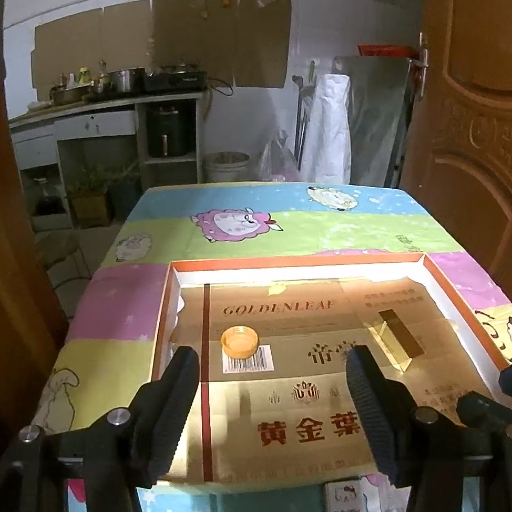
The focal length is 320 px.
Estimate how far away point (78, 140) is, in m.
1.519
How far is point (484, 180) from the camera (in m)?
0.687
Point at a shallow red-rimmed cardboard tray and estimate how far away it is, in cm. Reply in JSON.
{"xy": [458, 303], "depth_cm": 30.3}
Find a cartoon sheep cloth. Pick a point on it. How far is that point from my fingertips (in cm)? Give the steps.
Where the fingertips would meet: pixel (274, 352), depth ≈ 13.1 cm
Cartoon sheep cloth: pixel (237, 222), depth ≈ 47.9 cm
Forward = object depth - fingertip depth = 47.9 - 13.1 = 34.8 cm
Right of the fingertips ≈ -5.6 cm
Down from the fingertips ≈ -10.4 cm
Straight-line distance = √(forward² + right² + down²) = √(34.8² + (-5.6)² + (-10.4)²) = 36.7 cm
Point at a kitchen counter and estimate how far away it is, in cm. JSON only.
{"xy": [104, 106], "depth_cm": 131.4}
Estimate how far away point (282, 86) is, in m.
1.872
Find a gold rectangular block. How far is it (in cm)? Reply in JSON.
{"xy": [399, 340], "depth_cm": 26.3}
